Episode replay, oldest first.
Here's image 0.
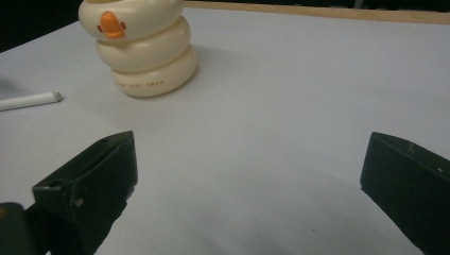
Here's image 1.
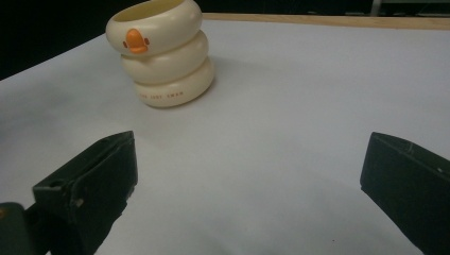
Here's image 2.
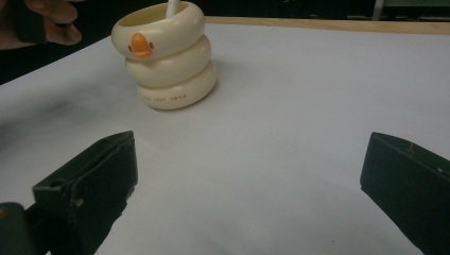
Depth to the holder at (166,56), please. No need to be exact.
Roughly 229 mm

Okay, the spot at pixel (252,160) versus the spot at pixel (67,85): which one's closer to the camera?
The spot at pixel (252,160)

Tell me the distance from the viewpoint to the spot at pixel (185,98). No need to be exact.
Roughly 262 mm

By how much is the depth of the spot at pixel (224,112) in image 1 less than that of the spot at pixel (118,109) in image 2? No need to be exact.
57 mm

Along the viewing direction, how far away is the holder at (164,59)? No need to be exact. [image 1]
Roughly 229 mm

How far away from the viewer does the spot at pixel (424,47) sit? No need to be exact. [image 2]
Roughly 281 mm

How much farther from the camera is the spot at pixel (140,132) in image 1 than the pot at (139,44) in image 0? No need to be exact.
35 mm

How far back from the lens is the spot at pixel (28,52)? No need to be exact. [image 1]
Roughly 528 mm

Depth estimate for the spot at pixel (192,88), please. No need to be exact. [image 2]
Roughly 260 mm

